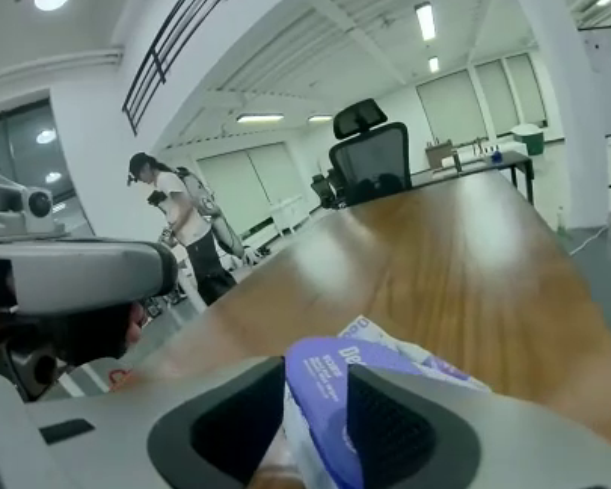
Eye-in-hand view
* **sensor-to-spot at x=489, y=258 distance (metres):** 0.23
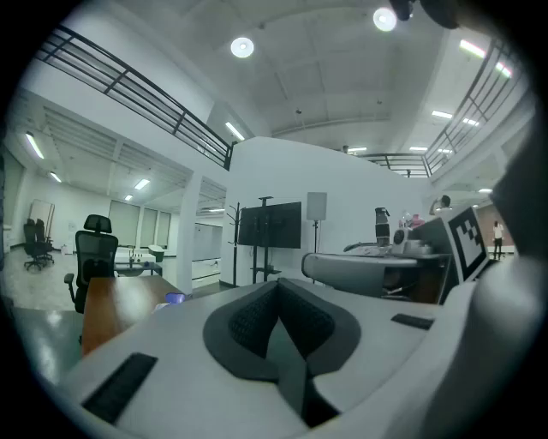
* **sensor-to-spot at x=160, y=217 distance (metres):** 5.19
